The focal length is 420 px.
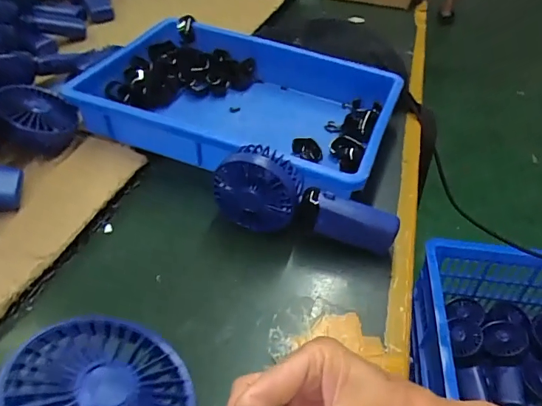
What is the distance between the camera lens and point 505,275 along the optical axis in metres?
0.877

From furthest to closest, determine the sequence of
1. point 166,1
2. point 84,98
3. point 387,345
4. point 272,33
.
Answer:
1. point 166,1
2. point 272,33
3. point 84,98
4. point 387,345

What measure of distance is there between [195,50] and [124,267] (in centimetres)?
35.7

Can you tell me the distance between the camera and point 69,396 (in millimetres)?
184

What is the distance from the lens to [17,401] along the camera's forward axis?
0.174m

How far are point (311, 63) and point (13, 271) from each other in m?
0.443

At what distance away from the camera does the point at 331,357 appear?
0.773 feet

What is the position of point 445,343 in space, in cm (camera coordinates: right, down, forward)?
(28.8, 23.2, 68.8)

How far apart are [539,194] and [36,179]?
1755mm

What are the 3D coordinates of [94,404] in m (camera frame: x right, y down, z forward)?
(-0.079, 0.090, 0.186)

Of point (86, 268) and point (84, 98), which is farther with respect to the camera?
point (84, 98)

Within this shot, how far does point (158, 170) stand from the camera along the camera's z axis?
508 millimetres

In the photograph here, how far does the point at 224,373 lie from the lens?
12.84 inches

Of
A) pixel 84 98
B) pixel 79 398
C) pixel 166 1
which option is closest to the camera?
pixel 79 398

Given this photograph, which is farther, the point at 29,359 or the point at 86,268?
the point at 86,268

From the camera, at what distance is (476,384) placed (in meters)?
0.751

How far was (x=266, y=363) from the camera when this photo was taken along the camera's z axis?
1.098 feet

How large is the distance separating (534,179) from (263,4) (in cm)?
134.0

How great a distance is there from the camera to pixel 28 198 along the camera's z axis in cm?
44.7

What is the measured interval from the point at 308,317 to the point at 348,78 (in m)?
0.353

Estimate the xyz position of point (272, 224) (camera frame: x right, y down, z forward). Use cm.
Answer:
(0.1, 2.1, 42.0)

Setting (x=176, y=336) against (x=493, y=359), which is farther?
(x=493, y=359)

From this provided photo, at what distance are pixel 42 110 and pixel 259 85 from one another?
0.292 metres
